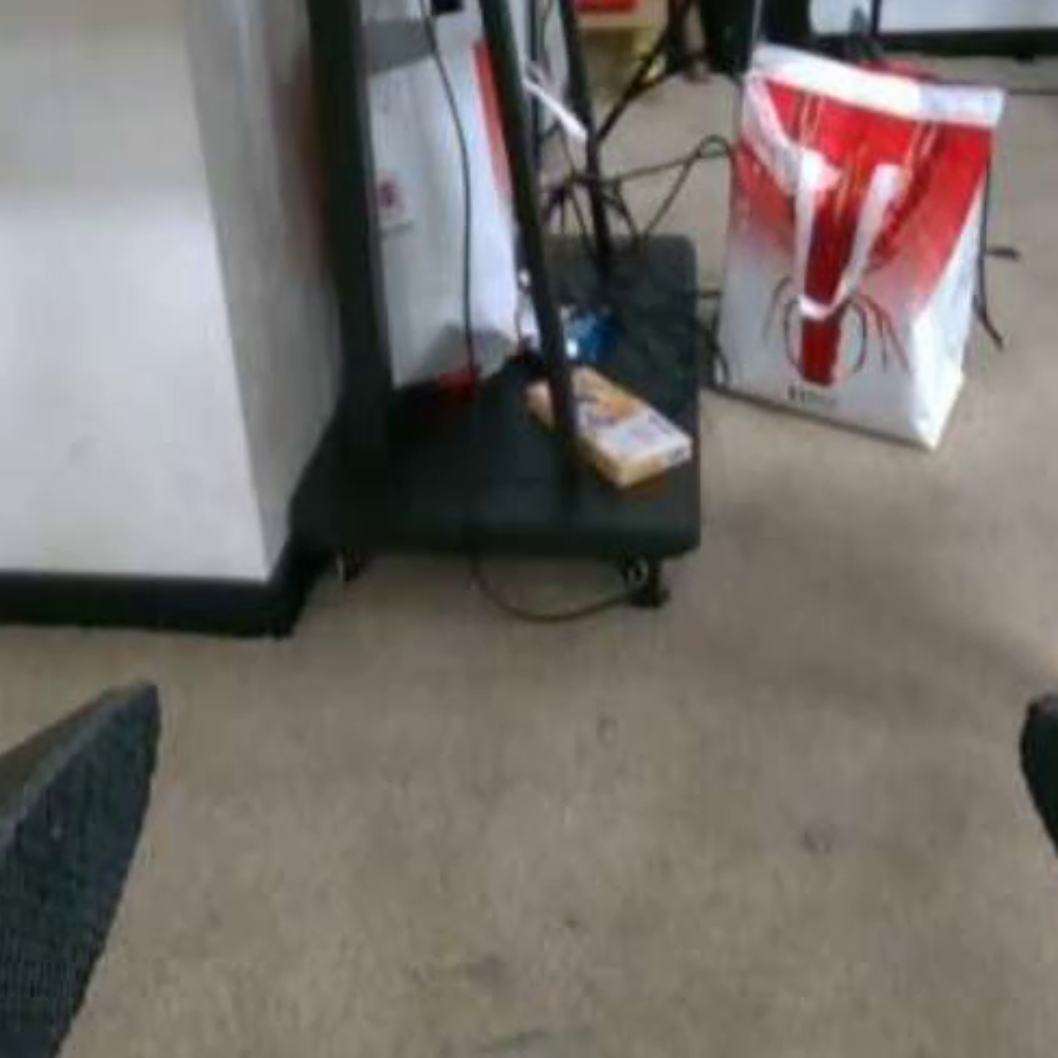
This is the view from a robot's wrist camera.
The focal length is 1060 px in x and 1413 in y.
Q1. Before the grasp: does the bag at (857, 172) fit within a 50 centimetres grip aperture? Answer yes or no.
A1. yes

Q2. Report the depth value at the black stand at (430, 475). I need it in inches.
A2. Its depth is about 43 inches.

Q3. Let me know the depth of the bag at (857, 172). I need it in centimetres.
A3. About 116 centimetres.

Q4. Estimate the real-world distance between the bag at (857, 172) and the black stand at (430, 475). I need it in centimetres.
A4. Close to 54 centimetres.

